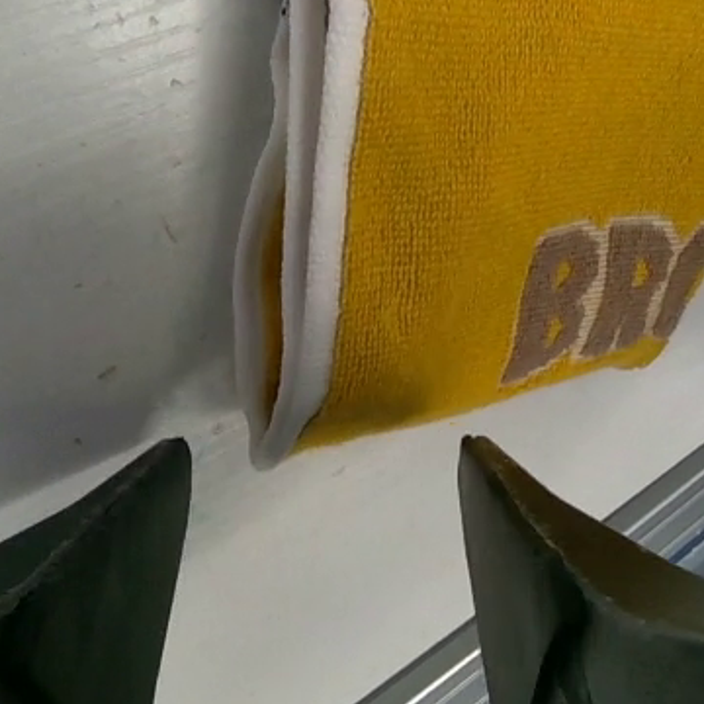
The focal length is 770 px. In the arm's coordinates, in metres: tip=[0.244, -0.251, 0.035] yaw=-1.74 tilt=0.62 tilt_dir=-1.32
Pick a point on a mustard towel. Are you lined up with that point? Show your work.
Mustard towel: pixel (536, 38)
Where the gripper would land, going straight down: (322, 440)
Gap right in the image ≈ 0.046 m
Gap up in the image ≈ 0.070 m
Image right, in the arm's axes = (cos(yaw), sin(yaw)) = (cos(-1.74), sin(-1.74)) = (-0.168, -0.986)
Image up, in the arm's axes = (-sin(yaw), cos(yaw)) = (0.986, -0.168)
Move = gap right × image right + gap up × image up = 0.046 × (-0.168, -0.986) + 0.070 × (0.986, -0.168) = (0.061, -0.057) m
Goal = tip + move = (0.244, -0.251) + (0.061, -0.057) = (0.305, -0.308) m
Length of the move = √(0.061² + (-0.057)²) = 0.083 m
Lined up (within 0.02 m)? 0.083 ≥ 0.02, so no
